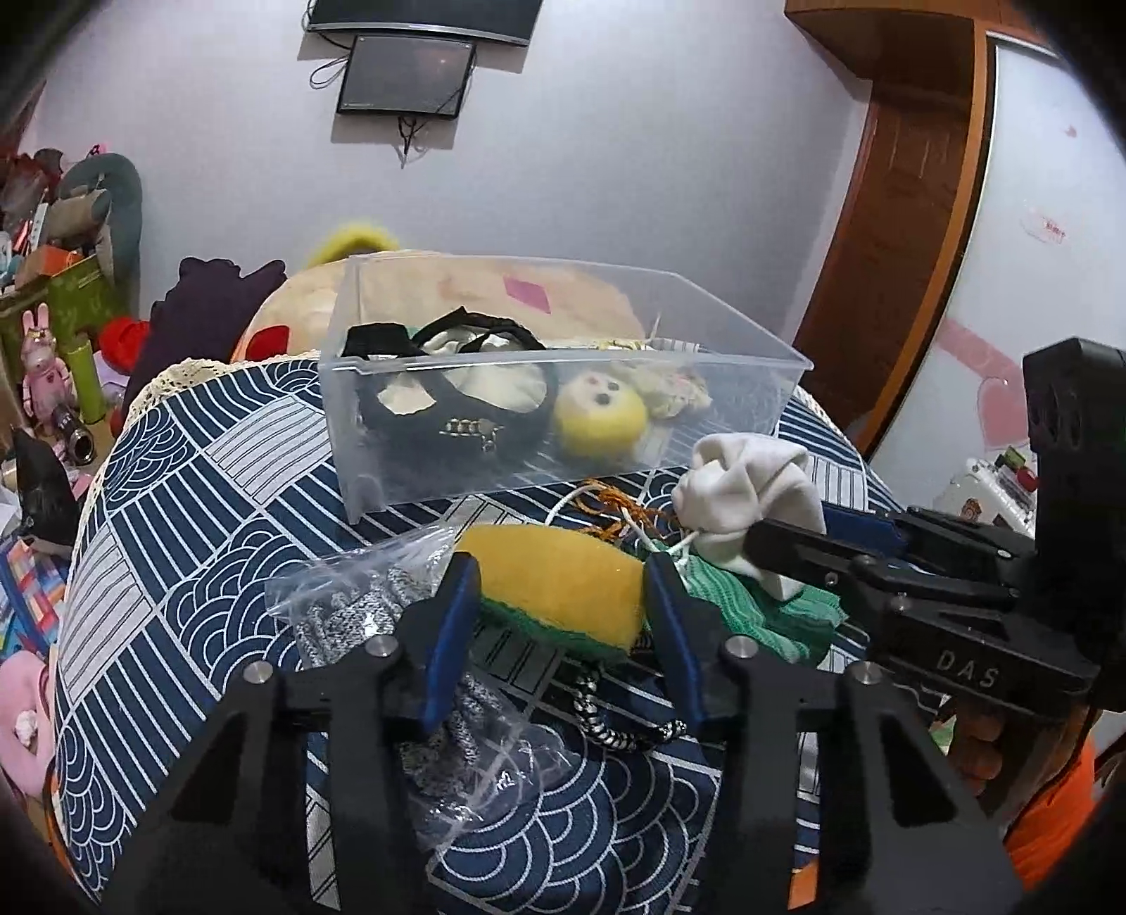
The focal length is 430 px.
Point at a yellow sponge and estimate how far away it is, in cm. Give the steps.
Position in the image: (561, 585)
Edges: (530, 636), (569, 530)
Span in the image = √((569 − 530)² + (636 − 530)²) = 113 px
Physical span ≈ 3.4 cm
Depth = focal length × physical span / span in the image = 430 × 3.4 / 113 = 12.9 cm
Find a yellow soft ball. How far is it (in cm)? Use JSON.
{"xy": [599, 414], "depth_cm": 19.1}
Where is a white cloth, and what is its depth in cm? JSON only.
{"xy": [744, 478], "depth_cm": 15.2}
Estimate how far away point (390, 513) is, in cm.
18.3
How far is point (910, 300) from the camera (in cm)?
140.2
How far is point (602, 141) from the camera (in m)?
1.27
